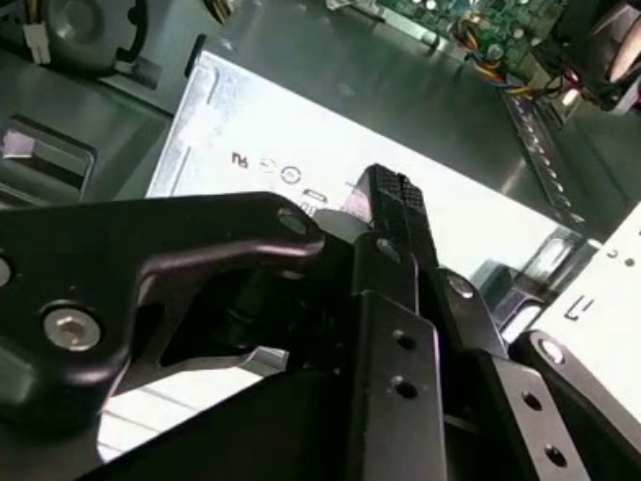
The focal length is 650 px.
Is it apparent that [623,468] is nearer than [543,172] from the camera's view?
Yes

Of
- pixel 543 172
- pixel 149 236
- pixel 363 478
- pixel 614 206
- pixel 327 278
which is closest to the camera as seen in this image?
pixel 363 478

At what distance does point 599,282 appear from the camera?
0.208m

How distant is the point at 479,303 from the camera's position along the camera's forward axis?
0.122 meters

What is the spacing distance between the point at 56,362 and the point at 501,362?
6.3 centimetres

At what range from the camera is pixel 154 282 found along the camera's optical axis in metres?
0.090

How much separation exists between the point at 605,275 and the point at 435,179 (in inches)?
2.51

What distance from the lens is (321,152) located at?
0.209 metres

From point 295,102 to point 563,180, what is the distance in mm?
117

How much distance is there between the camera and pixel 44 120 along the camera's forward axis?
307mm

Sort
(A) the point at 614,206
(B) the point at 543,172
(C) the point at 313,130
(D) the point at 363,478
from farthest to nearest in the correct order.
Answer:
(B) the point at 543,172, (A) the point at 614,206, (C) the point at 313,130, (D) the point at 363,478

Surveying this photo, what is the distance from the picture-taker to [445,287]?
0.121 m

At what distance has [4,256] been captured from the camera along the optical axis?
0.078 metres

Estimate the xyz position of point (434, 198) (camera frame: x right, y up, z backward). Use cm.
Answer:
(3.8, 1.4, -21.4)

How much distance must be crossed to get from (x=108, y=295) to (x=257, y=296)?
1.39 inches

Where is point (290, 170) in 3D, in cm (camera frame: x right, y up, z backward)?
(-1.0, 2.3, -21.3)

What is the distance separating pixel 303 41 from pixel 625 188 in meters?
0.130

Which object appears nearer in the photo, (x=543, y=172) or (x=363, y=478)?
(x=363, y=478)

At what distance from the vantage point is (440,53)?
324 millimetres

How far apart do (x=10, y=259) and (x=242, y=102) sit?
0.434ft

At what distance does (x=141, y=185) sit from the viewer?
0.296 meters

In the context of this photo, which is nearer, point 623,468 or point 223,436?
point 223,436

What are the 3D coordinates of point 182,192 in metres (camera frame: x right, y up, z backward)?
(-0.046, 0.016, -0.221)
